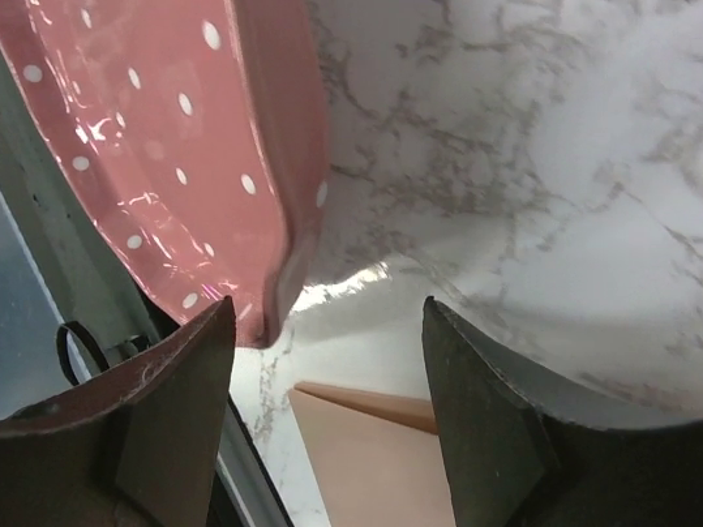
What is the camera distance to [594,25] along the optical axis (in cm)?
11.4

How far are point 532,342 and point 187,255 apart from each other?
5.49 inches

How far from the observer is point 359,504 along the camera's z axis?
21.7 centimetres

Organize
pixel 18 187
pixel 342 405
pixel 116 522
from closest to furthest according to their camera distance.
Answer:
pixel 116 522
pixel 342 405
pixel 18 187

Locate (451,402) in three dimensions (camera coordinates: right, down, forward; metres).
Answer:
(0.023, 0.031, 0.117)

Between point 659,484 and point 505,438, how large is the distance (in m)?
0.034

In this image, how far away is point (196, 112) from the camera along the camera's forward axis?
0.176 meters

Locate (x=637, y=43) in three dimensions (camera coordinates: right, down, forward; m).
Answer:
(0.062, -0.048, 0.110)

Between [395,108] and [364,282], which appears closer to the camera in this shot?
[395,108]

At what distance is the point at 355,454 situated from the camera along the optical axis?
0.665ft

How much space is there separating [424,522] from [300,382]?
73mm

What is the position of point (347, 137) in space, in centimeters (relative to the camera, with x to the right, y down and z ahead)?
(-0.1, -4.1, 16.3)

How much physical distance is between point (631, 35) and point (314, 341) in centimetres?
14.6

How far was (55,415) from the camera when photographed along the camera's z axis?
7.3 centimetres

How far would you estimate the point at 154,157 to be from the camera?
203 mm

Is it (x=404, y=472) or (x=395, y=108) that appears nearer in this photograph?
(x=395, y=108)

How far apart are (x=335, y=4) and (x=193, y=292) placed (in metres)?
0.125

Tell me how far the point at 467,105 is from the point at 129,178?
153 millimetres

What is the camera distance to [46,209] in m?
0.312

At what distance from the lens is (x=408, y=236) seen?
16.2cm

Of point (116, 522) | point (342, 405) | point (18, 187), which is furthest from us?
point (18, 187)

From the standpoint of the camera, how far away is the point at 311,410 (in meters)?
0.216

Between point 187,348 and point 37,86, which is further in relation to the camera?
point 37,86
